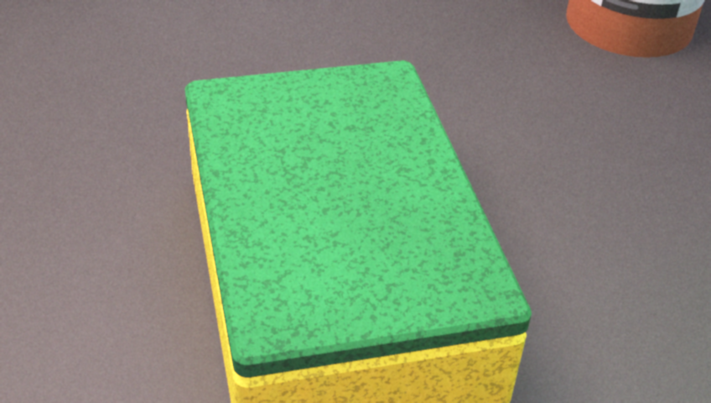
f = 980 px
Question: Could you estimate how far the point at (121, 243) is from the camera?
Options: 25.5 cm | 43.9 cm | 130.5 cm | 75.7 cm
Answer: 25.5 cm

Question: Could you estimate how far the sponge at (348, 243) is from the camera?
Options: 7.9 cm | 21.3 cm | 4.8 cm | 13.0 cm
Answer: 21.3 cm

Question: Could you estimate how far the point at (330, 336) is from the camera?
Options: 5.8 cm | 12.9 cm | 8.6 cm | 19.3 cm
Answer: 19.3 cm

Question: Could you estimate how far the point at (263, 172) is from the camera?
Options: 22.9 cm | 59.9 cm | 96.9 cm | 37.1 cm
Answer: 22.9 cm

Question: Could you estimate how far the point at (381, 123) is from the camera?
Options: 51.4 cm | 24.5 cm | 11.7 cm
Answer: 24.5 cm

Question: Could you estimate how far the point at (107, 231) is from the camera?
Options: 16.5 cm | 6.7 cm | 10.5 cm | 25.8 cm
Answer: 25.8 cm

